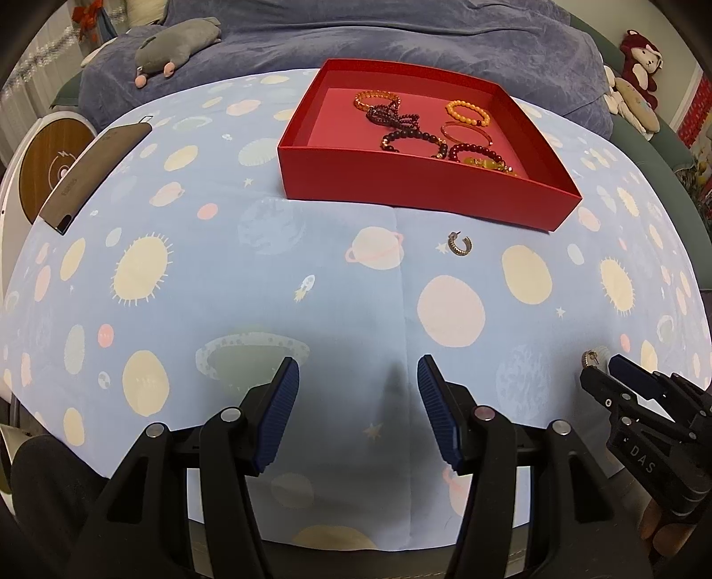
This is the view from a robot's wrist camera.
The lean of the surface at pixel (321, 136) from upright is 88 deg.
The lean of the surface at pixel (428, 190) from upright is 1 deg.
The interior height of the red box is 5.0 cm.
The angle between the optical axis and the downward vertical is 26 deg.
